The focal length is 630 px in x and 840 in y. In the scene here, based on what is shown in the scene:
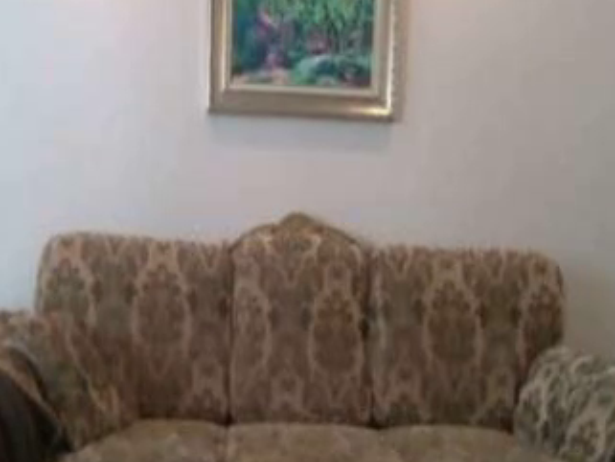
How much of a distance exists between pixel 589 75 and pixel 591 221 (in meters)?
0.473

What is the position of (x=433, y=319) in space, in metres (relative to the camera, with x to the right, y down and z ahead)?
(0.469, 0.253, 2.408)

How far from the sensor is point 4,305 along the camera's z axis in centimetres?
253.4

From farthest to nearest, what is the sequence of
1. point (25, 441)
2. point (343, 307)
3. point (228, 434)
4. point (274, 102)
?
point (274, 102) → point (343, 307) → point (228, 434) → point (25, 441)

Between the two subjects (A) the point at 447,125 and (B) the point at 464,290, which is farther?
(A) the point at 447,125

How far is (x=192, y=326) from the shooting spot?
230.7cm

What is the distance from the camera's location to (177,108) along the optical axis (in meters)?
2.659

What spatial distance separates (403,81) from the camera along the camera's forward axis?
2.790 metres

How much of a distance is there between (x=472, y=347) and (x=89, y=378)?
1.402 meters

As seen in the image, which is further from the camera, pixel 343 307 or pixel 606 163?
pixel 606 163

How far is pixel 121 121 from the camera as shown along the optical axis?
8.616ft

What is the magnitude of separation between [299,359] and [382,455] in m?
0.521

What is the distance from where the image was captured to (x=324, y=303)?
239.8 cm

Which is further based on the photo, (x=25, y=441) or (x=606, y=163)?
(x=606, y=163)

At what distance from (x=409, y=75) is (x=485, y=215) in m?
0.563

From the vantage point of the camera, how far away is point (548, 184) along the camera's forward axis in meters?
2.846

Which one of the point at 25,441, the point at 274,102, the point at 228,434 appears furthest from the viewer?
the point at 274,102

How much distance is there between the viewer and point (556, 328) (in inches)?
97.56

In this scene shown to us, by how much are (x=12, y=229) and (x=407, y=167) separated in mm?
1706

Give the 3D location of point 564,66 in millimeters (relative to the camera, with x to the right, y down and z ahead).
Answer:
(1097, -528, 2872)

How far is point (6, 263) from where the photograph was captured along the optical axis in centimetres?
254.2

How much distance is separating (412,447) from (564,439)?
480 millimetres

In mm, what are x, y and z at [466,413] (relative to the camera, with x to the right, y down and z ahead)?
(584, 510, 2352)
